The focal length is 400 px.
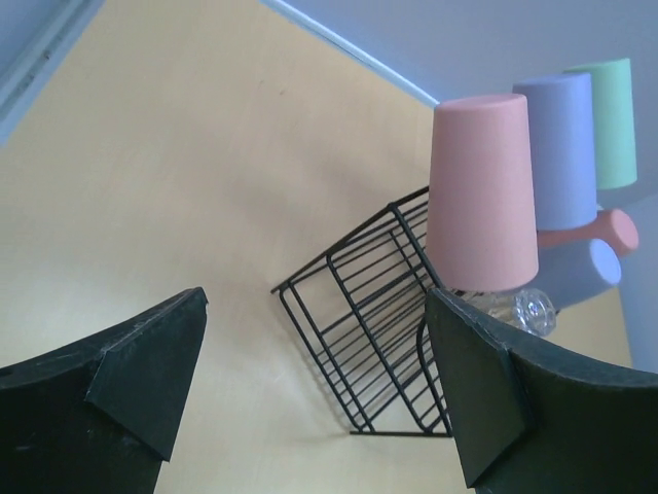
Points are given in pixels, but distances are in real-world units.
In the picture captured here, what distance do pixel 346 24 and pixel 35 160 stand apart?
539 mm

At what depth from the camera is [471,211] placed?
0.272m

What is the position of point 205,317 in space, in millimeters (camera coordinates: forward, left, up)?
(152, 48, -25)

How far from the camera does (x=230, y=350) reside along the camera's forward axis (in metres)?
0.443

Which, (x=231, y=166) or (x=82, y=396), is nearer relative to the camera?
(x=82, y=396)

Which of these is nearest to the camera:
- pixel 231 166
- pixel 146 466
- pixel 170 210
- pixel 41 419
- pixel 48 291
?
pixel 41 419

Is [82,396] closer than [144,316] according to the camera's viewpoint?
Yes

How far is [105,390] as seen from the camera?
0.084 m

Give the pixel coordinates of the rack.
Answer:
(360, 329)

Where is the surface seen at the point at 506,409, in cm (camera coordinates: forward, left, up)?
(8.6, -3.7, -3.3)

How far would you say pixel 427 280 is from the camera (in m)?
0.606

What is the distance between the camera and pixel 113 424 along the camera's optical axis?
88 mm

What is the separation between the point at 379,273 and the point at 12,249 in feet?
1.379

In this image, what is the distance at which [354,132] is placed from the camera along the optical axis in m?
0.645

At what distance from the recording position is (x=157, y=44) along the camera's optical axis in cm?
53.0

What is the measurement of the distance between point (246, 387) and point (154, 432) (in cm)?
34.8

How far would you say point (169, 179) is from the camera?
1.560 ft

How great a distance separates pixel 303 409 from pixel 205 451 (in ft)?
0.373
